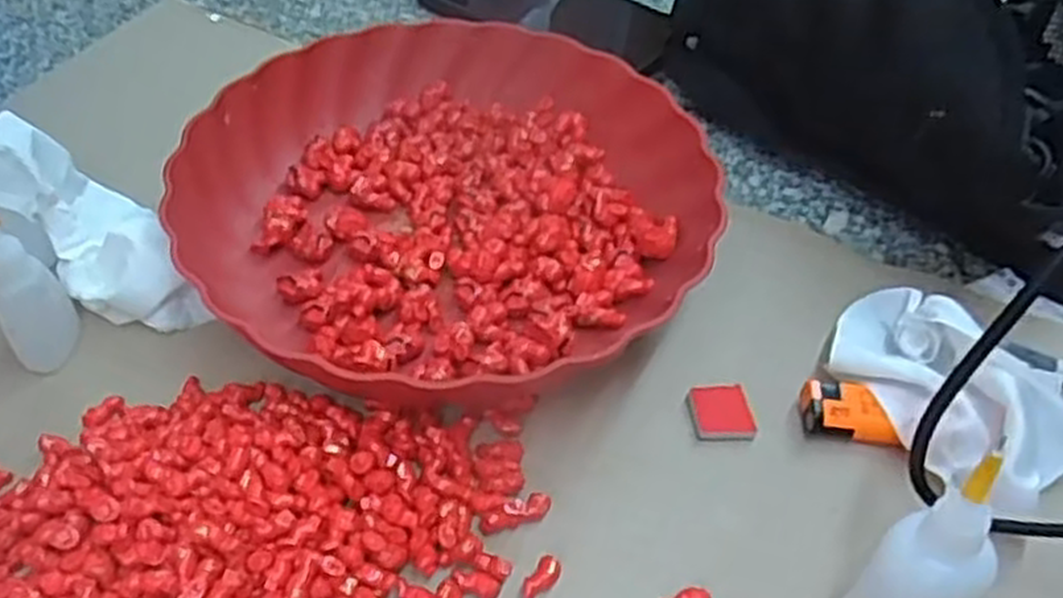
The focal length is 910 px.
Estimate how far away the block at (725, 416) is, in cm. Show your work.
Edge pixels: (687, 413), (753, 413)
Actual size ≈ 2.7 cm
Apparent size = 753 − 687 = 66 px
Depth = focal length × actual size ÷ apparent size = 910 × 2.7 ÷ 66 = 37.2 cm
